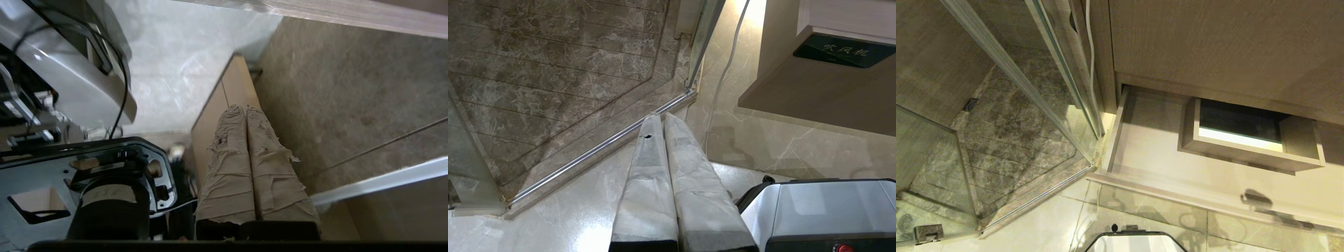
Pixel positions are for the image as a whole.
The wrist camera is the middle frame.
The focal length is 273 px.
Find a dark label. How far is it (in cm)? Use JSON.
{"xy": [846, 50], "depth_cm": 30.6}
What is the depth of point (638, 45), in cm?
74.8
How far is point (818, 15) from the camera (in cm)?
51.0
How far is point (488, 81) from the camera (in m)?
0.716
